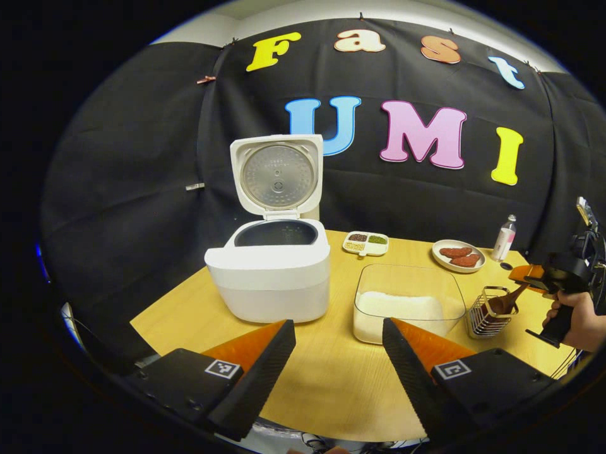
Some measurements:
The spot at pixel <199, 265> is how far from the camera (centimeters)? about 99.9 cm
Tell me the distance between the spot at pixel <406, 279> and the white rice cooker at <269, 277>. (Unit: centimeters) about 30.2 cm
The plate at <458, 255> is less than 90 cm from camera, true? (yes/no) yes
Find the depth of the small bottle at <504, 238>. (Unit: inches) about 16.7 in
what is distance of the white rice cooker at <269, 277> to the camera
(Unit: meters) about 0.306 m
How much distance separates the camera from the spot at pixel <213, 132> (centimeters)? about 85.8 cm
